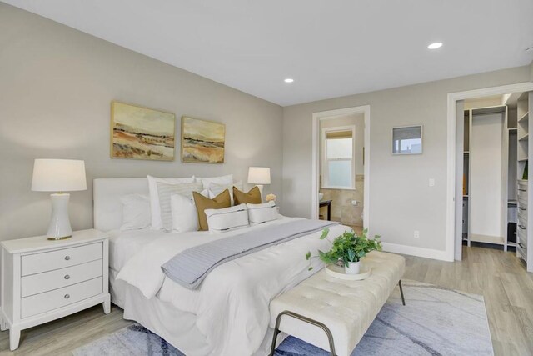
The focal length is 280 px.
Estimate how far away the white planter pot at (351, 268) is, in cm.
207.8
